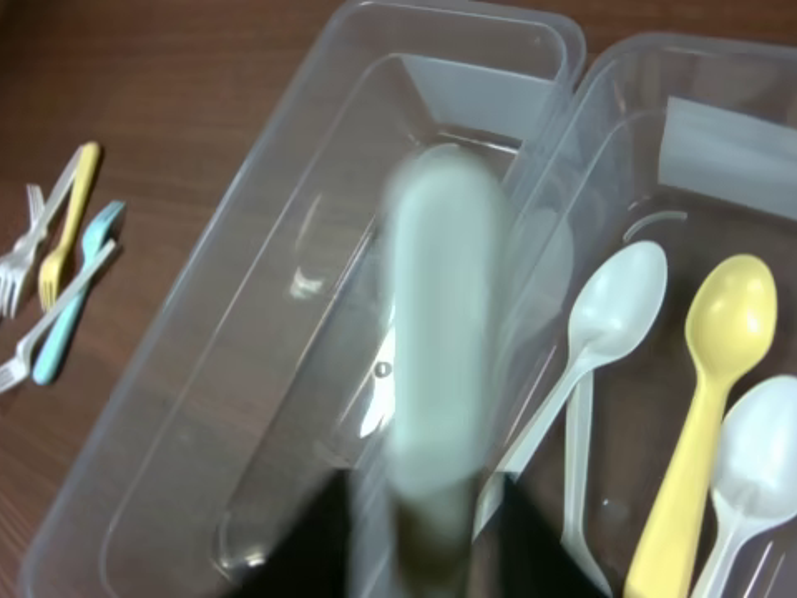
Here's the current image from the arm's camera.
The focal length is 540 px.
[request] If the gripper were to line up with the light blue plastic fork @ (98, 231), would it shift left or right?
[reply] Left.
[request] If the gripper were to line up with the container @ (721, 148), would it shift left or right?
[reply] Right.
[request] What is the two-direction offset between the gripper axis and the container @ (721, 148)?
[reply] 11.9 centimeters right; 3.6 centimeters up.
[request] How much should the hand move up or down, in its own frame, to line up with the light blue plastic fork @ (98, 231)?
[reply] 6.2 centimeters down.
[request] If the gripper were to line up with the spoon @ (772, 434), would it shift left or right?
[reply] Right.
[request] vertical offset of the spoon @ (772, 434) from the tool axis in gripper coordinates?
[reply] 6.4 centimeters down.
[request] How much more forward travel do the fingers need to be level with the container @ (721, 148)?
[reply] 14.9 centimeters.
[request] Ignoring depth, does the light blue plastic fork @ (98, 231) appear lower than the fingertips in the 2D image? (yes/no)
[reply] No.
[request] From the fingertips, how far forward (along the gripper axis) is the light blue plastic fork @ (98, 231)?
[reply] 34.7 centimeters.
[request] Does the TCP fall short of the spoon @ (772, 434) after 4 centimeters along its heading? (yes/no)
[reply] Yes.
